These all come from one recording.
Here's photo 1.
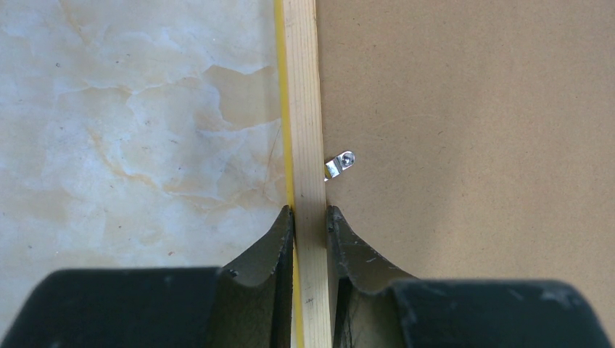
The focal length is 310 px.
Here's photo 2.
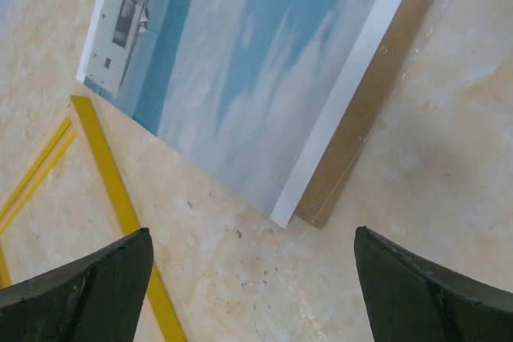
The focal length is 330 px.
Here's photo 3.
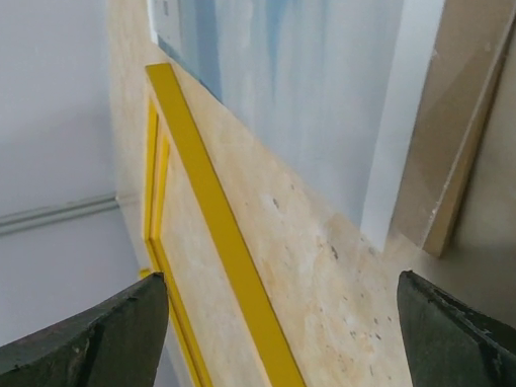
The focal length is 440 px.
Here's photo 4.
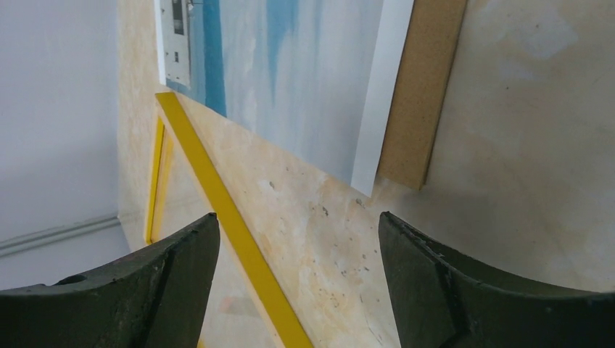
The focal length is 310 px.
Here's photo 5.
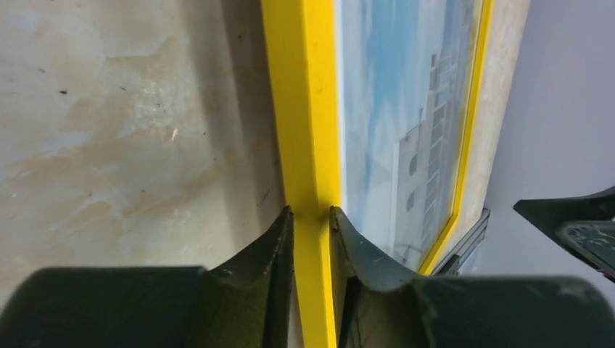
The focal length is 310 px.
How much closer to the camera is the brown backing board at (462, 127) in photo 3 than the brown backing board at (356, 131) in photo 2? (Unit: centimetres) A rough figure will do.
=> 9
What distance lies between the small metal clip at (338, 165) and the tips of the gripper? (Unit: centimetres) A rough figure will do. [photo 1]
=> 3
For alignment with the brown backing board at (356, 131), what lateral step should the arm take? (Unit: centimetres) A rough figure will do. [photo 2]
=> right: 6
